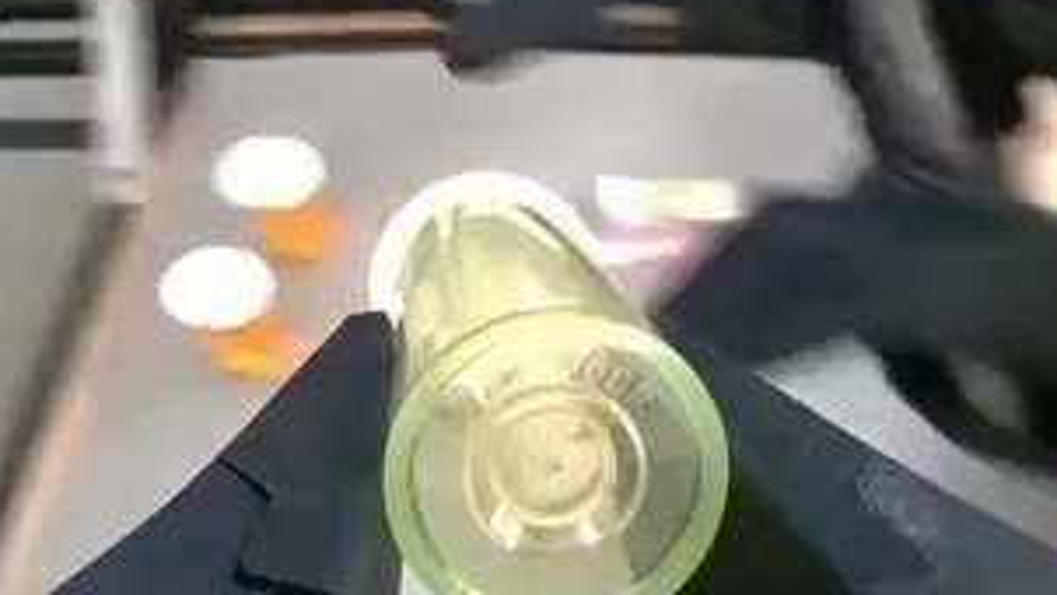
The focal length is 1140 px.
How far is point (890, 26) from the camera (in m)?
0.187
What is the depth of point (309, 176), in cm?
63.8
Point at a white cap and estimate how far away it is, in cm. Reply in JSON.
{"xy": [218, 281], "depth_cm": 58.1}
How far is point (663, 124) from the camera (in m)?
0.675
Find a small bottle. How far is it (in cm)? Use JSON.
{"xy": [554, 481], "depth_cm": 7.1}
